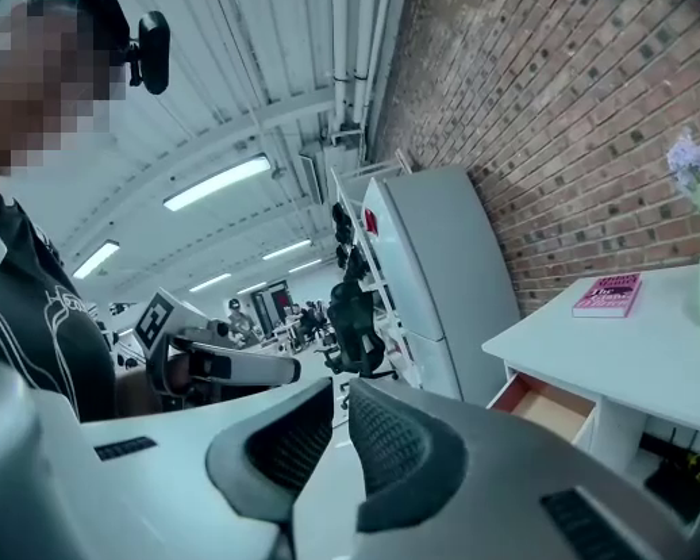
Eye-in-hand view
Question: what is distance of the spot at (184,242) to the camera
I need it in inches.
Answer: About 120.9 in.

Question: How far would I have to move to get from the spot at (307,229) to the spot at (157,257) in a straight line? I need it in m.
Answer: About 3.041 m.

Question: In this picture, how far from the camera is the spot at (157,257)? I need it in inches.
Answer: About 118.6 in.

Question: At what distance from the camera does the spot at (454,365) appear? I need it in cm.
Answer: About 94.1 cm.

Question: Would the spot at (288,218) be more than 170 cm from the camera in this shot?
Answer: Yes.

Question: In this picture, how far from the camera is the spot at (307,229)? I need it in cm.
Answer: About 386.1 cm.

